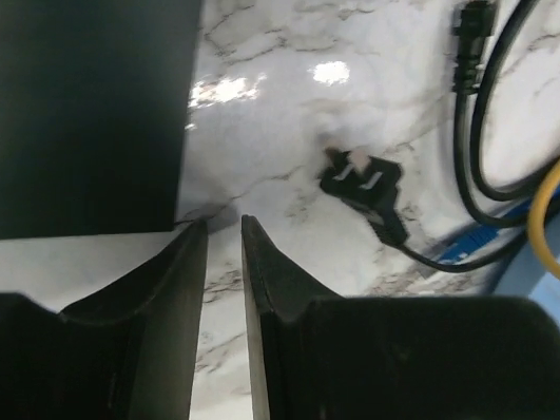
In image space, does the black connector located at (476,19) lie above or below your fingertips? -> In the photo, the black connector located at (476,19) is above the fingertips.
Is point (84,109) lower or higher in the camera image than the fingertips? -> In the camera image, point (84,109) appears higher than the fingertips.
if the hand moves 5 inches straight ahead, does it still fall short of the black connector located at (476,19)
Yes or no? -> no
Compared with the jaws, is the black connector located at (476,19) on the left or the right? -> For the black connector located at (476,19), it's right.
